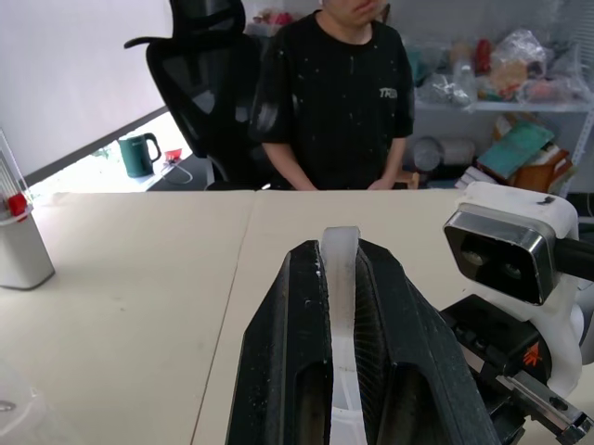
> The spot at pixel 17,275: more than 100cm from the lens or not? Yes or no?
no
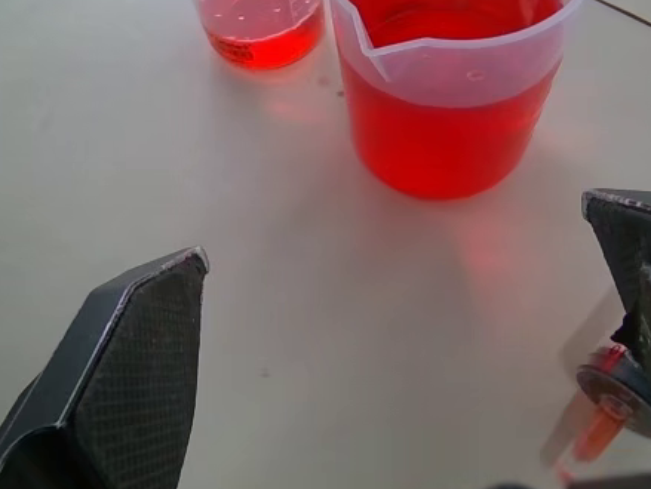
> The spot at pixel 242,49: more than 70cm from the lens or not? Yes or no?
no
